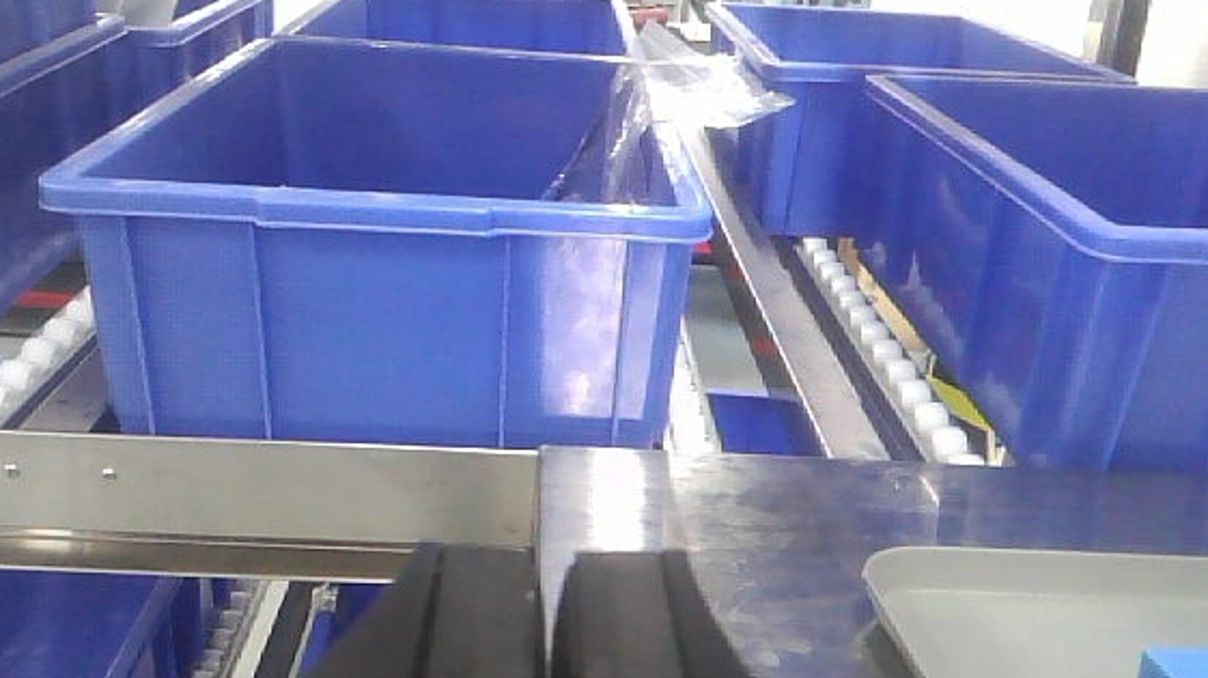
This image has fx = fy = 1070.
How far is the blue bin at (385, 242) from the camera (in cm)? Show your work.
Physical size ≈ 31.9 cm
Endpoints: (80, 230), (687, 254)
Size in the image = sqrt((687 - 80)^2 + (254 - 230)^2) = 607 px
Distance = focal length * physical size / size in the image = 1070 * 31.9 / 607 = 56.2 cm
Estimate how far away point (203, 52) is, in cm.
107.9
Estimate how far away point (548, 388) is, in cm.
60.4
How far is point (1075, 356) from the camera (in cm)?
59.7
